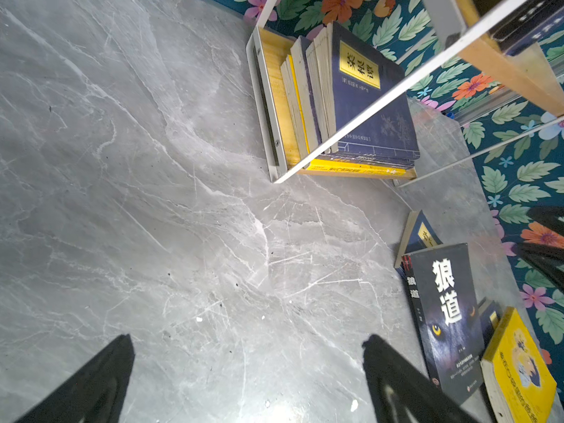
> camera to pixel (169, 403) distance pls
0.180 metres
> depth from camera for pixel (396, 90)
0.177 metres
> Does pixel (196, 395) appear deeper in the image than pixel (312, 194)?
No
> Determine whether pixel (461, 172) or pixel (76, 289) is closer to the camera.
Pixel (76, 289)
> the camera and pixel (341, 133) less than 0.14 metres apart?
No
